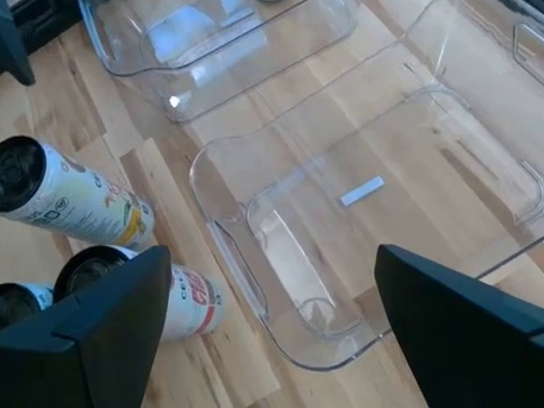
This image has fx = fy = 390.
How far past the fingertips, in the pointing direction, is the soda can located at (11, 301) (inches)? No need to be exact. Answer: Measured along the approach axis, the fingertips are short of the soda can located at (11, 301) by 4 inches.
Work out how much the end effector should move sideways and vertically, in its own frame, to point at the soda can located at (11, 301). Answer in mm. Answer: In gripper coordinates, pointing the fingers straight at the soda can located at (11, 301) calls for a shift of 146 millimetres left and 83 millimetres down.
